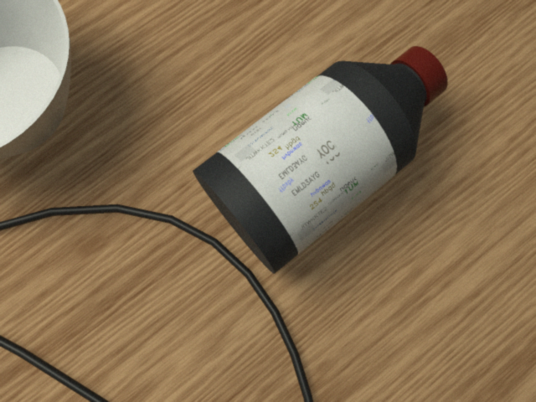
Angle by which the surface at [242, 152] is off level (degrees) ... 33 deg
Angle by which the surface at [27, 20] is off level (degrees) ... 66 deg
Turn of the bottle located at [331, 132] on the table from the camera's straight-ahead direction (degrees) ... 53 deg
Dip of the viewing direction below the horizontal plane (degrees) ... 76 deg
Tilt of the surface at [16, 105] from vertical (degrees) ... 90 deg
